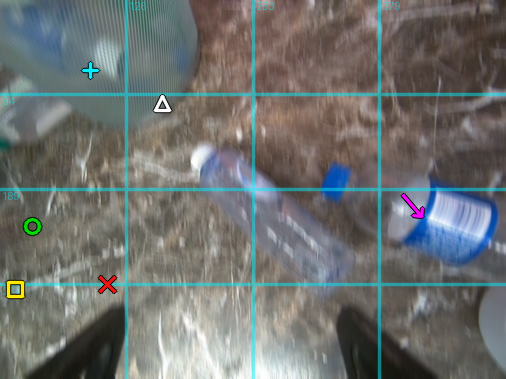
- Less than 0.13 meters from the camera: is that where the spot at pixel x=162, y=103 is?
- no
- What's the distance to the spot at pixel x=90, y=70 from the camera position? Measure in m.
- 0.195 meters
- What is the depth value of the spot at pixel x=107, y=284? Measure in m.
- 0.246 meters
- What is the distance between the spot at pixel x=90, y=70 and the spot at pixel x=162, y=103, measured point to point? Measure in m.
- 0.091 meters
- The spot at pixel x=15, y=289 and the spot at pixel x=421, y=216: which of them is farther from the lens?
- the spot at pixel x=15, y=289
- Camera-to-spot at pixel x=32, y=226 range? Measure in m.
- 0.279 meters
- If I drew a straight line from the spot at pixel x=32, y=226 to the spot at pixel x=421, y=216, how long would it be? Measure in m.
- 0.467 meters
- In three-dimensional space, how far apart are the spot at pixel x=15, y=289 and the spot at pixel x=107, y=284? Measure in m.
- 0.152 meters
